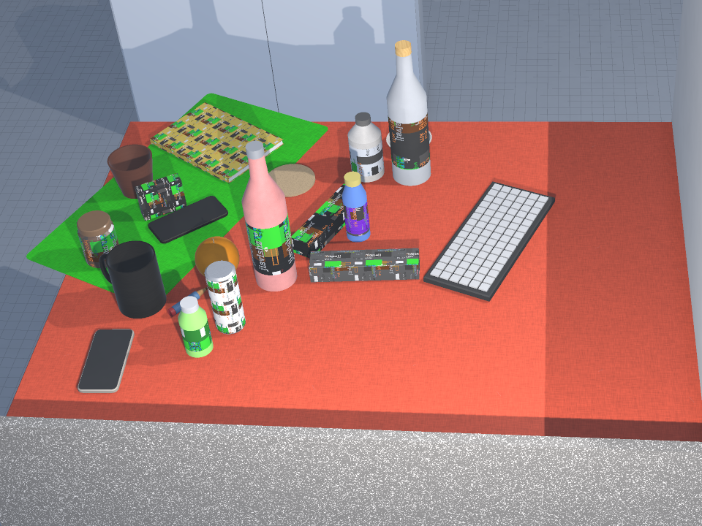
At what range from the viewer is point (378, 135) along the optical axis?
8.136ft

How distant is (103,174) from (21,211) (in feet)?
0.867

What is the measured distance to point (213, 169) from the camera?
8.483 ft

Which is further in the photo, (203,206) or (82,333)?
(203,206)

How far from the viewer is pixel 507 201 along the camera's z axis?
242.4 centimetres

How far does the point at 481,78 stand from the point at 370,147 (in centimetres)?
157.8

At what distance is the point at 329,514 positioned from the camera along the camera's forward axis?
2.028m

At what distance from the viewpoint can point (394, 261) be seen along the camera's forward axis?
229.5 cm

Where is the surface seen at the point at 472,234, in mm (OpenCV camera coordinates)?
(226, -54, 2362)

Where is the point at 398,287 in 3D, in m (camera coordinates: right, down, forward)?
(0.085, 0.044, 2.296)

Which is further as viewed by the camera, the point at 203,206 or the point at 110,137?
the point at 110,137

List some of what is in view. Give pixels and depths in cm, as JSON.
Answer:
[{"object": "phone", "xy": [106, 361], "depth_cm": 220.9}]

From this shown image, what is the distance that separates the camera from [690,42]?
7.488 ft

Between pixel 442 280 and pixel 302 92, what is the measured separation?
155.7cm

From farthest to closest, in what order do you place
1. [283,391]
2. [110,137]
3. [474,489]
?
1. [110,137]
2. [283,391]
3. [474,489]

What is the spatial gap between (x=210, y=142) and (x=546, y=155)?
2.269 feet

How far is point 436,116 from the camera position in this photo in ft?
12.602

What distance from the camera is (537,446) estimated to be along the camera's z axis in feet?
6.089
